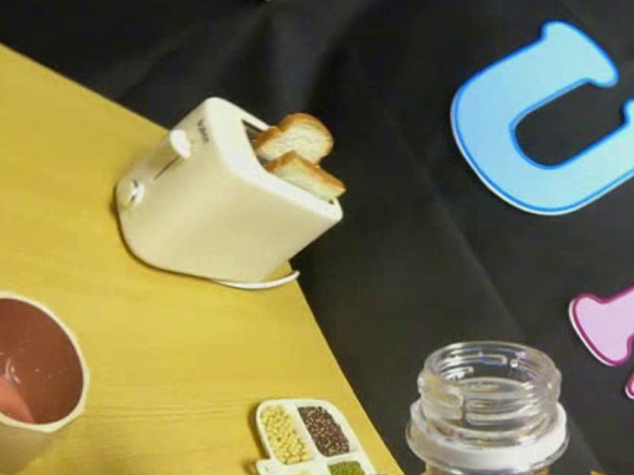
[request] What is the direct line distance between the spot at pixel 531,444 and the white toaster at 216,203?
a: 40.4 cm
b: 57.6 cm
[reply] a: 40.4 cm
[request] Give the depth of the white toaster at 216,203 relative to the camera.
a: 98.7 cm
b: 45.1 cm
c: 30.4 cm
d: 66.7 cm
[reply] b: 45.1 cm
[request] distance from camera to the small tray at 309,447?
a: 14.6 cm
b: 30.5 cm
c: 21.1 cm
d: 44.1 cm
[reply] d: 44.1 cm
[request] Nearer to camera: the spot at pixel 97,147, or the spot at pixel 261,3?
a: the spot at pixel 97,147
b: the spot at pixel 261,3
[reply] a: the spot at pixel 97,147
